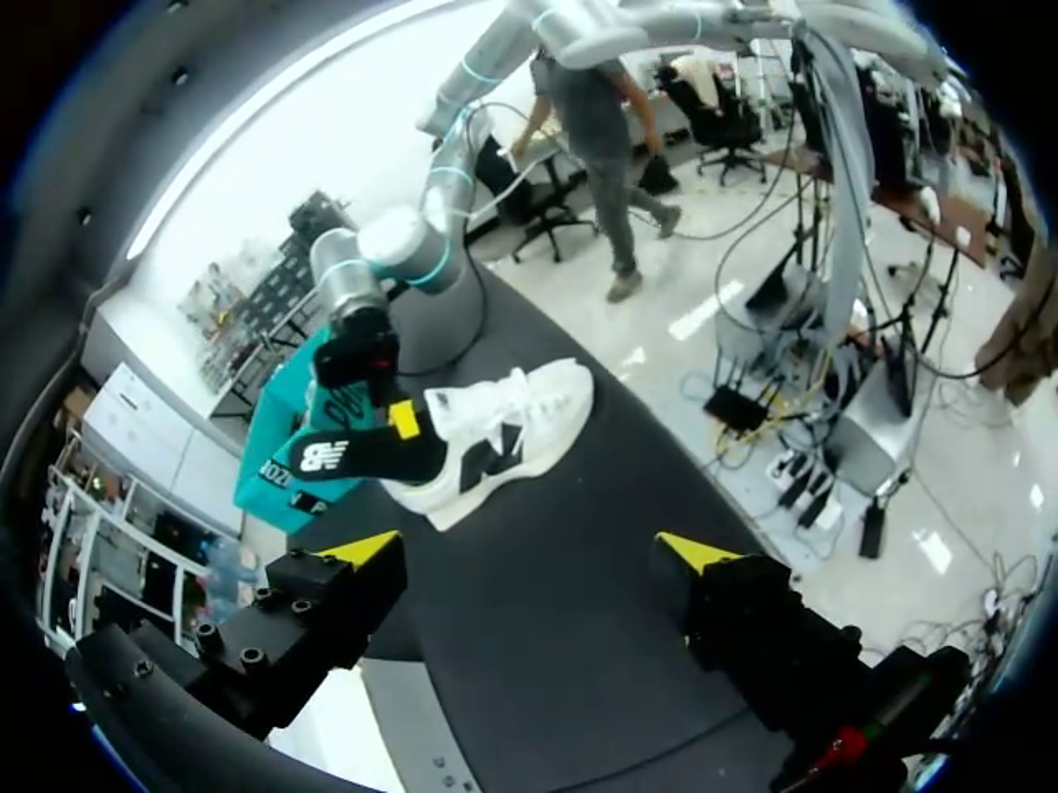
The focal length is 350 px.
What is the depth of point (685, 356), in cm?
134.5
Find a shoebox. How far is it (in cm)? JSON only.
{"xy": [291, 408], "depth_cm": 81.4}
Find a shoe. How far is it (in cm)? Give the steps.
Position in the image: (508, 428)
Endpoints: (463, 388), (516, 480)
Span in pixels = √((516 − 463)² + (480 − 388)²) = 106 px
Real span ≈ 13.0 cm
Distance = focal length × real span / span in pixels = 350 × 13.0 / 106 = 42.9 cm
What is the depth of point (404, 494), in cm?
38.7
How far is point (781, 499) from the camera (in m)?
0.749
